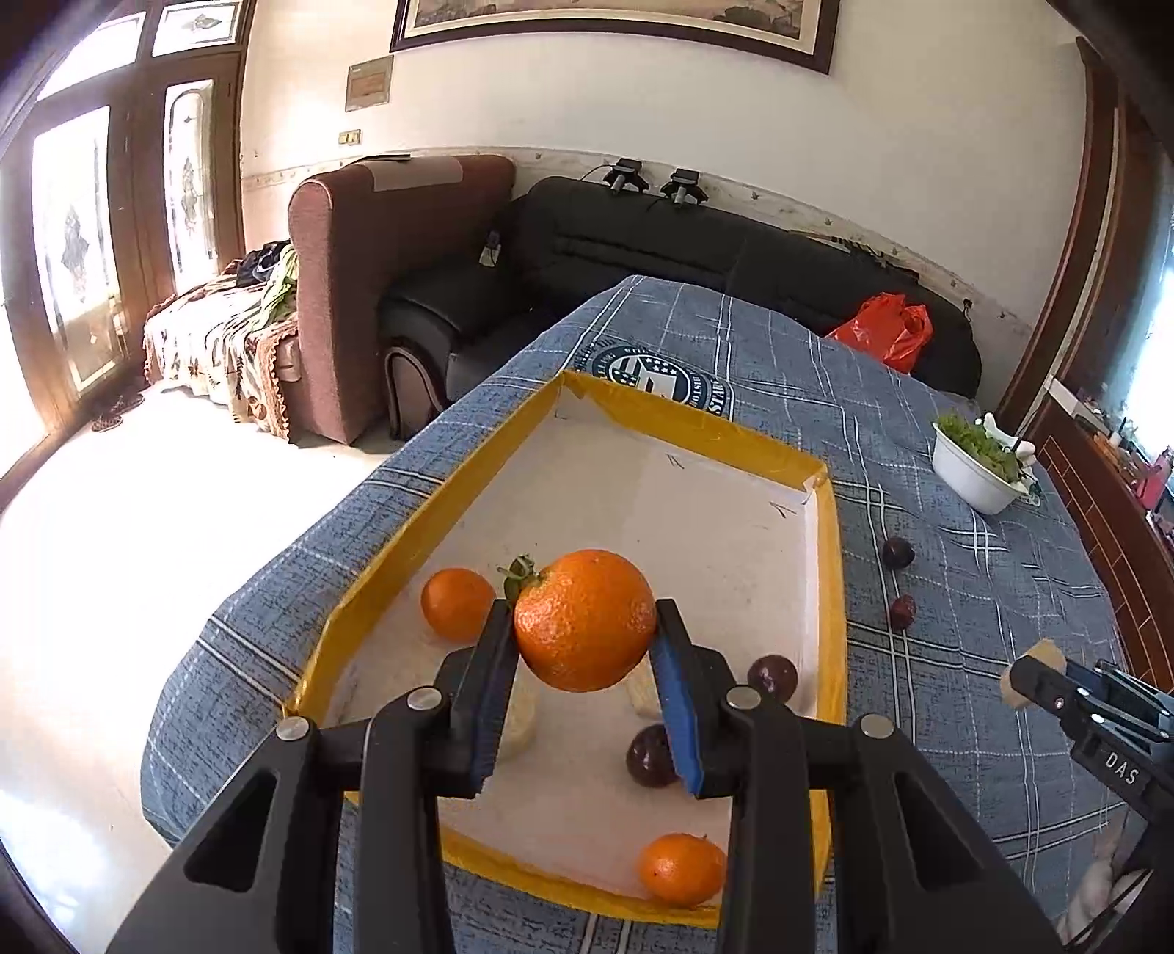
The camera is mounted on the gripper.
Work out how far the orange @ (x=585, y=617) is from the camera's viewpoint. No need to be exact.
Answer: Roughly 96 millimeters.
How much jaw opening does the orange @ (x=585, y=617) require? No need to be exact.
Answer: Roughly 33 millimeters.
Which is nearest the camera out of the brown armchair and the yellow-rimmed tray?
Answer: The yellow-rimmed tray.
